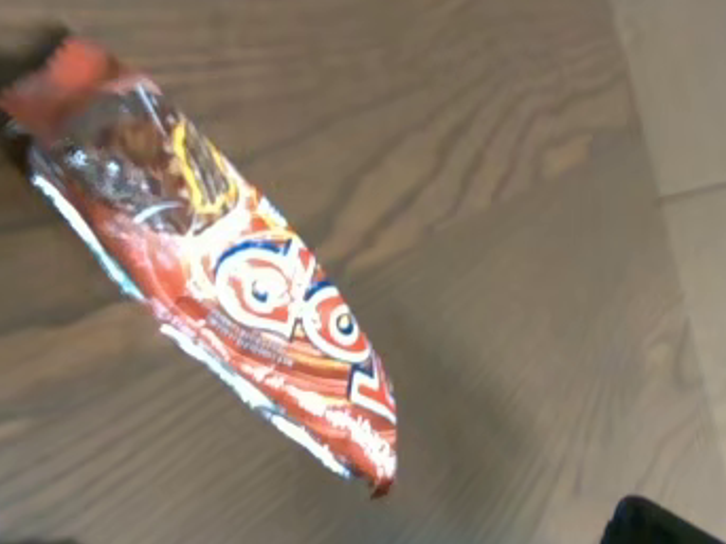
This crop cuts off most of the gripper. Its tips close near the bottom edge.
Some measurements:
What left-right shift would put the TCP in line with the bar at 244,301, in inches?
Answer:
Left 0.5 in
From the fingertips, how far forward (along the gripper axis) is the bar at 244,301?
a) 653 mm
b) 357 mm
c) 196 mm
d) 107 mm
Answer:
d
